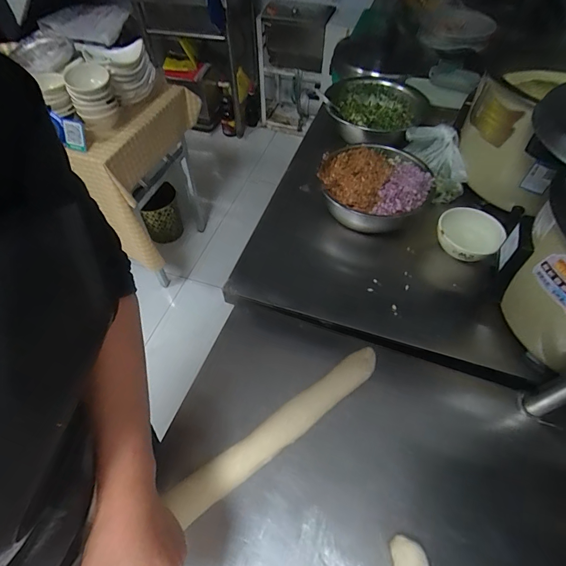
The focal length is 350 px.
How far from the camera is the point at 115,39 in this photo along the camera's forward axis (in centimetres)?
209.1

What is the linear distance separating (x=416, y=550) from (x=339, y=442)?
0.492 feet

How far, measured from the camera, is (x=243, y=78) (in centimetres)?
231.3

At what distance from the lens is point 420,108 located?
3.413ft

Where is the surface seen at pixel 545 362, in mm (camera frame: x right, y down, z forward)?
(430, 131, 574)

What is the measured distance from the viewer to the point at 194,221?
183.8cm

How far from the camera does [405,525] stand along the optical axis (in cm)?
45.4

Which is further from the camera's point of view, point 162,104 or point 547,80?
point 162,104

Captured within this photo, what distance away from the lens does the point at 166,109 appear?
1.279 m

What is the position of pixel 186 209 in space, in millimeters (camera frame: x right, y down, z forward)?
(-499, -382, 1816)

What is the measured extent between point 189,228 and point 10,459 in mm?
1696

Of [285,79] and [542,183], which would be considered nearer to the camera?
[542,183]

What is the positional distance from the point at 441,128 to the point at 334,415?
70.2cm

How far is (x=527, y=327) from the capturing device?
1.944 ft

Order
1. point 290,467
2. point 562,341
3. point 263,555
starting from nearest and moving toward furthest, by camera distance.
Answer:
point 263,555, point 290,467, point 562,341

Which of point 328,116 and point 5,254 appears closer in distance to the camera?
point 5,254

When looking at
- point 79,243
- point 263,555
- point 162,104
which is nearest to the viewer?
point 79,243

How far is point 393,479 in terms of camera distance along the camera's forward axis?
48.6 centimetres

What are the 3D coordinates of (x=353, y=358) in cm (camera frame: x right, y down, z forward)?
(11.0, 11.8, 54.8)

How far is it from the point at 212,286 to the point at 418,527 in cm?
131.3

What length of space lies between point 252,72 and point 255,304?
7.502 ft

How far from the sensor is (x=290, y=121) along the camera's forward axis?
2.451 metres
